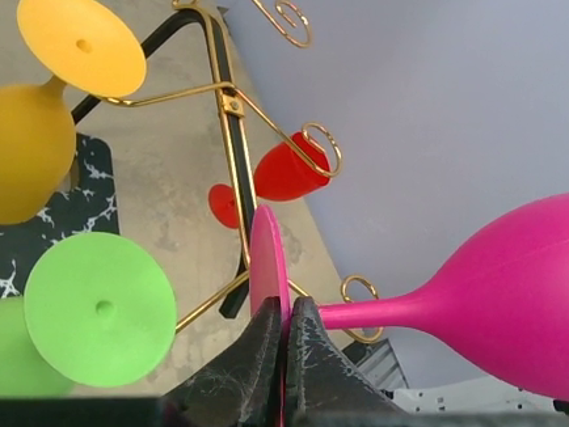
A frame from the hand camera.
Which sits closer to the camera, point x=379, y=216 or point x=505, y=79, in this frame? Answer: point x=505, y=79
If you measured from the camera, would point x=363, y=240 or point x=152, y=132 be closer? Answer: point x=152, y=132
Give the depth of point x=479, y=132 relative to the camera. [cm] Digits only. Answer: 79.7
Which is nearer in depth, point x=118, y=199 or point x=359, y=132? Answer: point x=118, y=199
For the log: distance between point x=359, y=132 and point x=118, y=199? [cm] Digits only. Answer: 46.0
